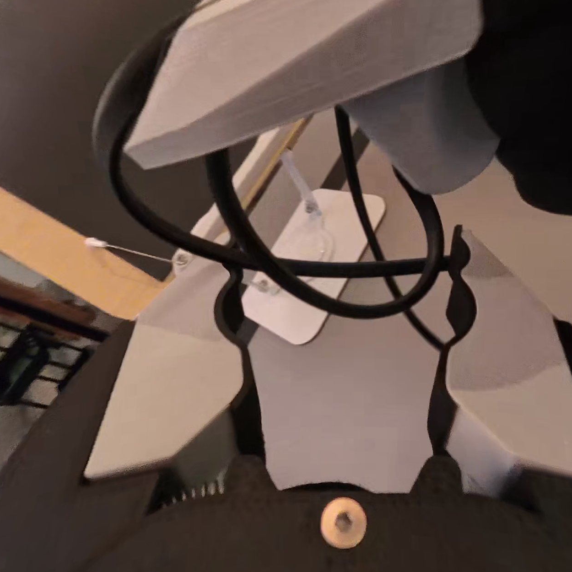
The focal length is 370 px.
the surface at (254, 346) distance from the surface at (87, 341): 248.1 centimeters
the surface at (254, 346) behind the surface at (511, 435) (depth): 45.6 centimeters
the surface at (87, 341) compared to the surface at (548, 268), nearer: the surface at (548, 268)
